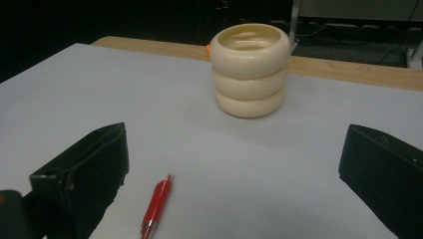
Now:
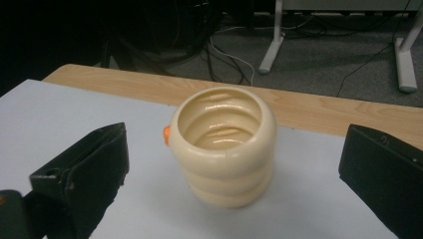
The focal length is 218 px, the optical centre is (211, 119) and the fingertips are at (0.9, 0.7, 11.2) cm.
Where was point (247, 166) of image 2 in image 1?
[267, 68]
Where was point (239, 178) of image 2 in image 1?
[260, 79]
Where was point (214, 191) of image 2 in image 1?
[239, 96]
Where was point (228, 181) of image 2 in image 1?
[252, 81]
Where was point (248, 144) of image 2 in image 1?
[266, 53]
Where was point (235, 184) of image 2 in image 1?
[257, 85]
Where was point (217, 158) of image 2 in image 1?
[246, 59]
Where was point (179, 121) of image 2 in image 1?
[217, 41]
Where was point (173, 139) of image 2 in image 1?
[213, 50]
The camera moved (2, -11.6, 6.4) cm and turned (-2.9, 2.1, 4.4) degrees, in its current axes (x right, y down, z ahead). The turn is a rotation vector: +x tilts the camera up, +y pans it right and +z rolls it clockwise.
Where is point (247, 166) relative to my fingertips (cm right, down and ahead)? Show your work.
In image 1: (267, 68)
Lens distortion: small
With the camera's turn undone = (267, 68) rotated by (2.9, -2.1, -4.4) degrees = (255, 53)
Shift in y = 53 - 166 = -113 px
Pixels from centre = 53 - 119 = -66 px
Depth = (focal length * move down - pixels from centre * move ahead) / shift = (218 * (-11.6) - (-66) * 6.4) / (-113) = (-2528.8 - (-422.4)) / (-113) = -2106.4 / (-113) = 18.6 cm
Right of the camera = (x - centre x) * depth / focal length = (247 - 211) * 18.6 / 218 = 3.1 cm
Down from the camera = (y - centre y) * depth / focal length = (166 - 119) * 18.6 / 218 = 4.0 cm
From the fingertips = (right, down, depth) - fingertips = (3.1, 4.0, 18.6) - (0.9, 0.7, 11.2) = (2.2, 3.3, 7.4) cm
If I closed now, would that point be between the fingertips? no
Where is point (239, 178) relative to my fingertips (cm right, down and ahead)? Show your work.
In image 1: (260, 79)
Lens distortion: small
With the camera's turn undone = (260, 79) rotated by (2.9, -2.1, -4.4) degrees = (249, 64)
Shift in y = 64 - 178 = -114 px
Pixels from centre = 64 - 119 = -55 px
Depth = (focal length * move down - pixels from centre * move ahead) / shift = (218 * (-11.6) - (-55) * 6.4) / (-114) = (-2528.8 - (-352)) / (-114) = -2176.8 / (-114) = 19.1 cm
Right of the camera = (x - centre x) * depth / focal length = (239 - 211) * 19.1 / 218 = 2.5 cm
Down from the camera = (y - centre y) * depth / focal length = (178 - 119) * 19.1 / 218 = 5.2 cm
From the fingertips = (right, down, depth) - fingertips = (2.5, 5.2, 19.1) - (0.9, 0.7, 11.2) = (1.6, 4.5, 7.9) cm
If I closed now, would that point be between the fingertips? no
